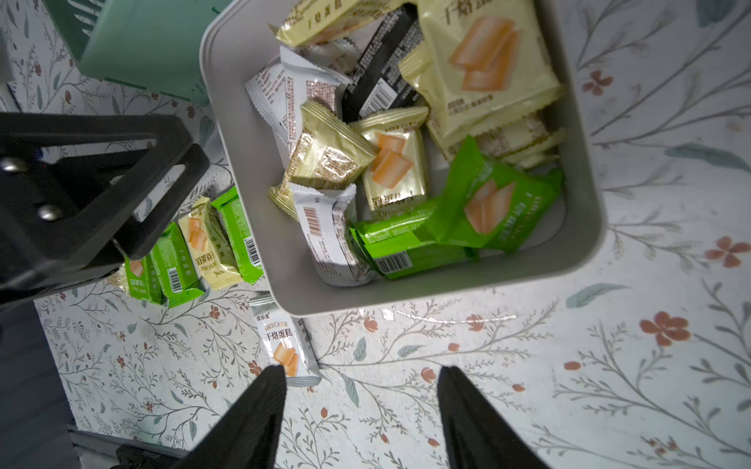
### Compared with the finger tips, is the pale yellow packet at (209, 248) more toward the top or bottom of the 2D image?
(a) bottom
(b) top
(b)

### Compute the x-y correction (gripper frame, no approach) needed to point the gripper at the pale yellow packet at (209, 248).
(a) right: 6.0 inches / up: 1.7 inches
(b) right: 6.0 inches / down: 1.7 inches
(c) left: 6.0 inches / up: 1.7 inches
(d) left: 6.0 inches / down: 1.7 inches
(d)

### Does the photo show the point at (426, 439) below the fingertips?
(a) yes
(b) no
(a)

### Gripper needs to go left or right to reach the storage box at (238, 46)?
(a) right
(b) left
(b)

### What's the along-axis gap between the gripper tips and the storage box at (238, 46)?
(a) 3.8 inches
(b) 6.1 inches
(b)

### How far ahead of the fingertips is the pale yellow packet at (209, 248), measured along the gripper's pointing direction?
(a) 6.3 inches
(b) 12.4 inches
(a)

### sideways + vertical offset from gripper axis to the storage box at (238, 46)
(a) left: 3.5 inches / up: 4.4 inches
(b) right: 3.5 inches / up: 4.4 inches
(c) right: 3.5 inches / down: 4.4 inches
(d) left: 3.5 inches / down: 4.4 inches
(a)

